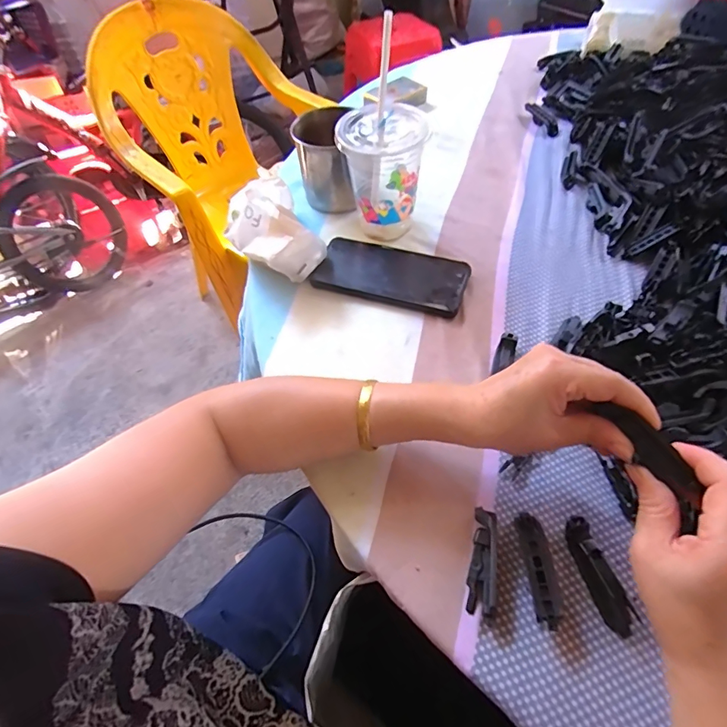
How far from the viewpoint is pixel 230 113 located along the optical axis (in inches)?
48.97

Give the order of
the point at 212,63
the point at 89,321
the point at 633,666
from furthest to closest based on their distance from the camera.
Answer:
the point at 89,321 > the point at 212,63 > the point at 633,666

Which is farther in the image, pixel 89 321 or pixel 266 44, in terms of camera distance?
pixel 266 44

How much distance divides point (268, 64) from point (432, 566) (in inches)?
52.51

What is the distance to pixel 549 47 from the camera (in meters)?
0.763

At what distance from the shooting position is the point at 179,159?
1.227m

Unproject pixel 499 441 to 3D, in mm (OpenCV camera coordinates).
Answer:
(89, 51, 288)

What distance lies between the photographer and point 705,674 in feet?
0.730

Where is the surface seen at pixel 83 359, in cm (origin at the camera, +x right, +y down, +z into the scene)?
(-86.1, -1.2, 135.0)

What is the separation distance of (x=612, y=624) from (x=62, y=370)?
1.522 meters

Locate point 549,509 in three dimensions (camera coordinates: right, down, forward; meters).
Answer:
(0.143, 0.113, 0.337)

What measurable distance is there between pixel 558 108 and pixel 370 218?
38.2cm

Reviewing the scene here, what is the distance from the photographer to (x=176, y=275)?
5.143 ft

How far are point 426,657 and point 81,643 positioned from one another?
0.549 metres

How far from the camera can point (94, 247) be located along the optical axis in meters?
1.481

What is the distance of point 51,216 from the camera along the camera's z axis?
1527 millimetres

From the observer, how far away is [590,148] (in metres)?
0.564

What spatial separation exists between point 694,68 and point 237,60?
2093 millimetres

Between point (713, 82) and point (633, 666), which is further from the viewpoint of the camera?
point (713, 82)

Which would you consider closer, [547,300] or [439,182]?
[547,300]

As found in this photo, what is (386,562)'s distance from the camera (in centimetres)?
32.6

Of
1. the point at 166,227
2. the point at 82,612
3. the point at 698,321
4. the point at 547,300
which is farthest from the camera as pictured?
the point at 166,227

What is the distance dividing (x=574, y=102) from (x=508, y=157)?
0.170 m
